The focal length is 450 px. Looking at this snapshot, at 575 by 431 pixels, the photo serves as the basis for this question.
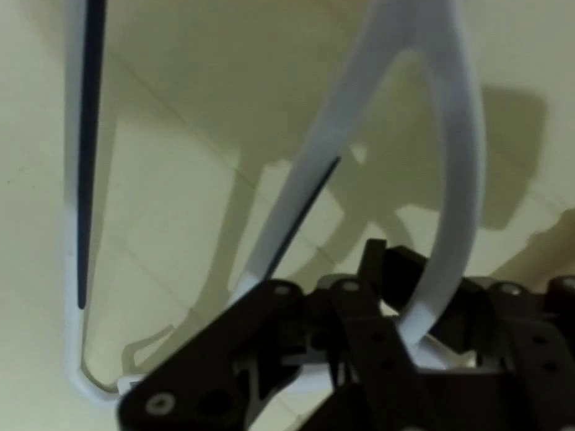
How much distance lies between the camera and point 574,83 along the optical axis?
0.15 meters

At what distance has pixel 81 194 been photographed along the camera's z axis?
25.4 centimetres

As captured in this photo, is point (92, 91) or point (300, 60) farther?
point (92, 91)

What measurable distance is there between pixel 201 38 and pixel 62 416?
11.24 inches

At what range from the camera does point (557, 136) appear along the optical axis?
159mm

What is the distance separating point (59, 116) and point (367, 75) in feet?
0.54

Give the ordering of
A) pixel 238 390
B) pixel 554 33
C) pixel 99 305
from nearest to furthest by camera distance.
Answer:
pixel 238 390, pixel 554 33, pixel 99 305

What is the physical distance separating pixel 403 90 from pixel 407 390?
128mm

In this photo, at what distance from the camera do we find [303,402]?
0.12 metres

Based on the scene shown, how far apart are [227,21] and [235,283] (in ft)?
0.41

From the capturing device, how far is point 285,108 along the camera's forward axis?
0.20 m

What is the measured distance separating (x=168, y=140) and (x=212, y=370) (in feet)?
0.50

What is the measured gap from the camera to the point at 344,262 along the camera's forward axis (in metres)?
0.21

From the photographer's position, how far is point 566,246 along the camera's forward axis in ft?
0.56

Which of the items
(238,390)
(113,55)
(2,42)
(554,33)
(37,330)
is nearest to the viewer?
(238,390)

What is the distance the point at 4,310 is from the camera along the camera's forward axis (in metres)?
0.32

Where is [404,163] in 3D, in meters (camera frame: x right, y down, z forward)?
(0.048, -0.021, 0.185)

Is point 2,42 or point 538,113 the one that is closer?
point 538,113

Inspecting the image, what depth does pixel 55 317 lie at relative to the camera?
297 millimetres

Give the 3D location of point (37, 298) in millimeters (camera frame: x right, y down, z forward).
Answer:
(-161, 53, 298)

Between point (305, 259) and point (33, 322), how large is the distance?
20.6 centimetres

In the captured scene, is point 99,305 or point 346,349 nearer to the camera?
point 346,349

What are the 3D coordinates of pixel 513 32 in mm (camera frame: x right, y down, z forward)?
(77, -63, 154)
